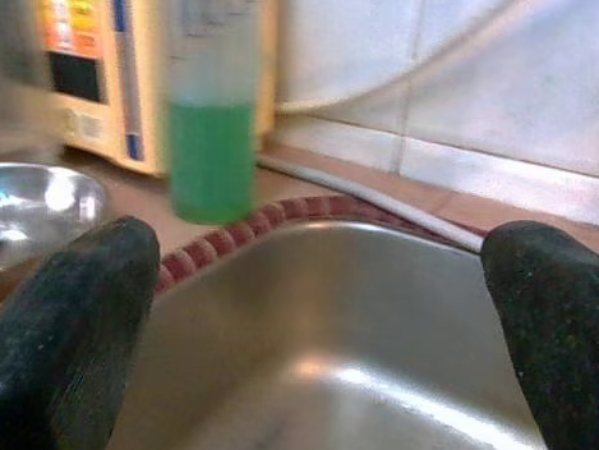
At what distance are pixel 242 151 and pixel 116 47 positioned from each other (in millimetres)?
110

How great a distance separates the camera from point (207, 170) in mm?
329

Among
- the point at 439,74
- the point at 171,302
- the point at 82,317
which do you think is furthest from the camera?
the point at 439,74

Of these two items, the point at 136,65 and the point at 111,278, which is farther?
the point at 136,65

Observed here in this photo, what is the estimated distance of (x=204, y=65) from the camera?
30.0 cm

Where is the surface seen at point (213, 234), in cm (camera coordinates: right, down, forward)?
(-5.7, 0.6, 33.7)

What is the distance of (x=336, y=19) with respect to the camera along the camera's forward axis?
434mm

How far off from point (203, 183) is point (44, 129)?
0.154 m

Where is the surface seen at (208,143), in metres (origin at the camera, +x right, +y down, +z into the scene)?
(-0.058, -0.051, 0.321)

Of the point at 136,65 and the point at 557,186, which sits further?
the point at 557,186

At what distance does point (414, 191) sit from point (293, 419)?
8.00 inches

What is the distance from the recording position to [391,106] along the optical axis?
43.3 centimetres

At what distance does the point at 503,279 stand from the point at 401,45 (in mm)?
356

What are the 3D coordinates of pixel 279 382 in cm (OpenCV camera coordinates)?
(-1.6, 12.2, 39.9)

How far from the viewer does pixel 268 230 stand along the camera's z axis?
364mm

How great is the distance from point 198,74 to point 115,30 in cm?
7.9

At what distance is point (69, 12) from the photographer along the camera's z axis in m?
0.351

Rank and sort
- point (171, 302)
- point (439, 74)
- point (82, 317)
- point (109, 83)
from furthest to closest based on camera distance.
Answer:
point (439, 74) > point (109, 83) > point (171, 302) > point (82, 317)

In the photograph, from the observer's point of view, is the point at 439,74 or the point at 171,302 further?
the point at 439,74

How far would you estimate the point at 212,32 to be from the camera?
0.292m

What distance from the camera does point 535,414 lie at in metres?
0.082

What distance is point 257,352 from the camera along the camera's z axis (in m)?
0.384

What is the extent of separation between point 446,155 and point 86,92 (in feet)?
0.934
